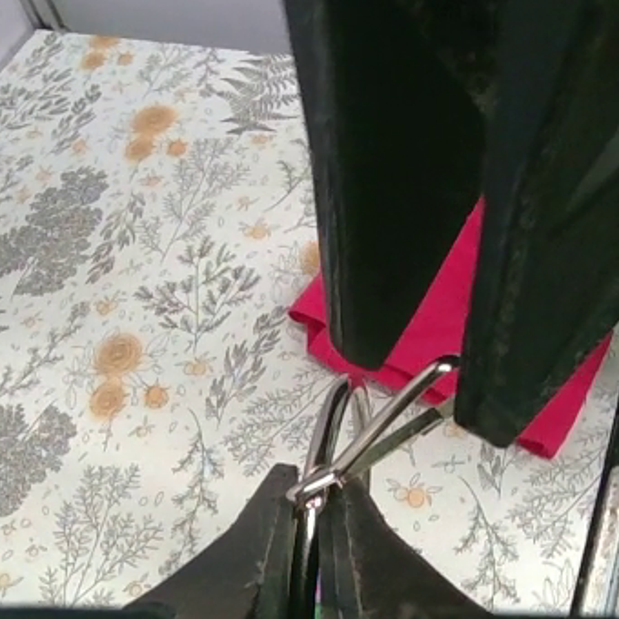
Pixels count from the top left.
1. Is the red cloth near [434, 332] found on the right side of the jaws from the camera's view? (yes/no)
Yes
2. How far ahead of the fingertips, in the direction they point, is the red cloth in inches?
10.8
